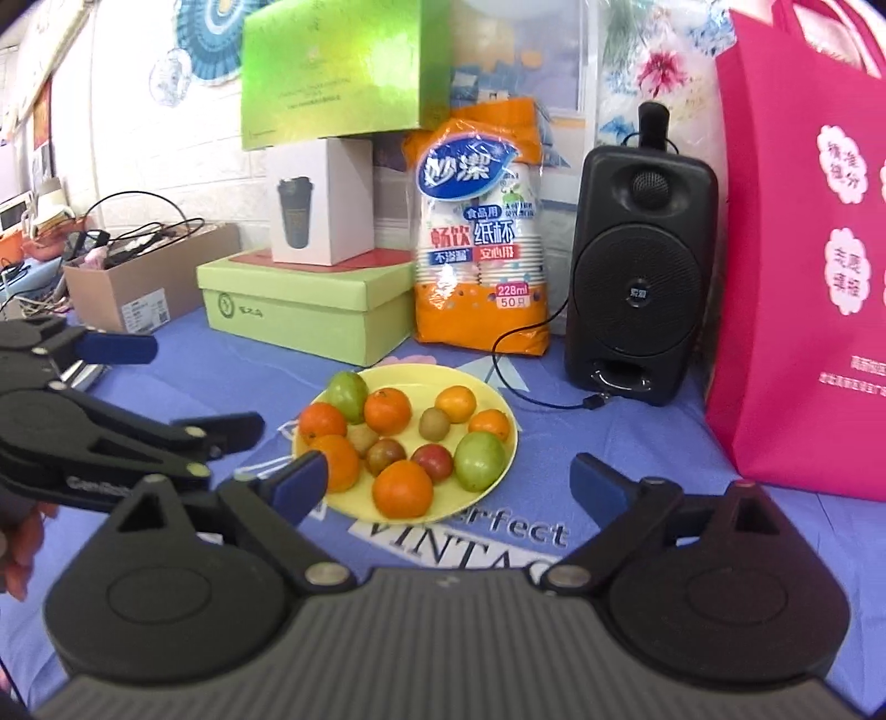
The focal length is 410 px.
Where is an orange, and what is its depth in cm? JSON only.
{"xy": [401, 488], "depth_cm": 26.6}
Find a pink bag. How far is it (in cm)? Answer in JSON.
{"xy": [798, 391], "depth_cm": 23.9}
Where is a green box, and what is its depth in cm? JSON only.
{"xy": [327, 68], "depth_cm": 37.3}
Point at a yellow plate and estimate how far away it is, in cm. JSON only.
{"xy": [422, 383], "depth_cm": 41.1}
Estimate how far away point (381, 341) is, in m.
0.448
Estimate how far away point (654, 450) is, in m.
0.316
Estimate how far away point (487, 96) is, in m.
0.409
